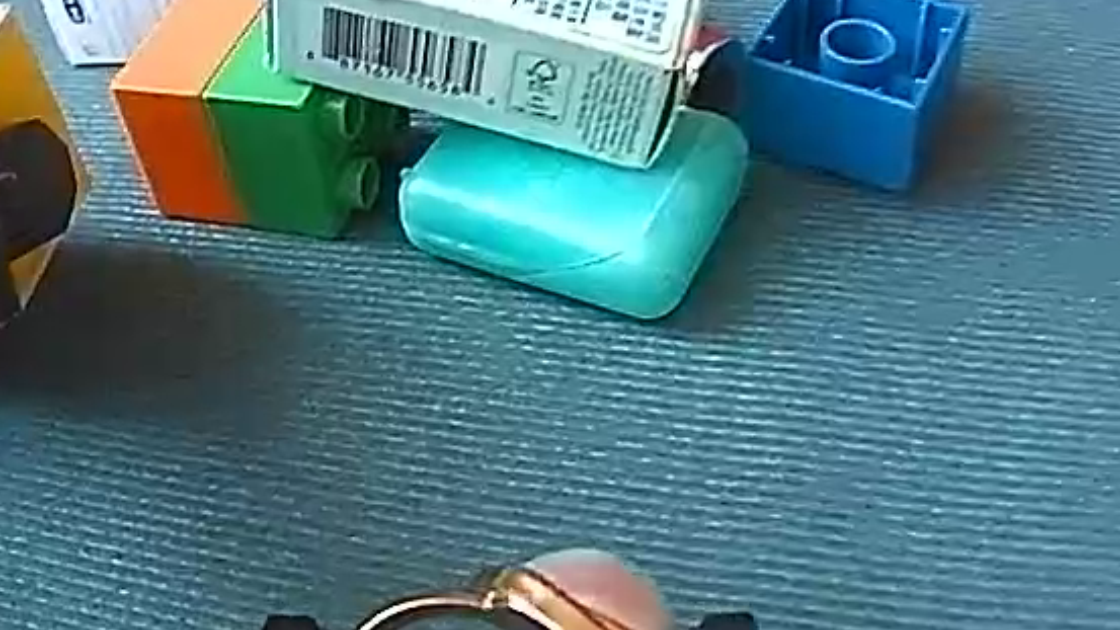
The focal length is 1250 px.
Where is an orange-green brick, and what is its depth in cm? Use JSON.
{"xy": [225, 126], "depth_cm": 20.1}
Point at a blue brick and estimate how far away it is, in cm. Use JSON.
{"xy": [863, 75], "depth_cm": 19.8}
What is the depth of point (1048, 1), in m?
0.236
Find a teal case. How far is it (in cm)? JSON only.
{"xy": [570, 207], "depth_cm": 19.0}
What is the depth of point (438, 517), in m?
0.174
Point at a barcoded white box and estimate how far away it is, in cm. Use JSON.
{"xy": [489, 25], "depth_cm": 17.8}
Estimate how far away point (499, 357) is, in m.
0.192
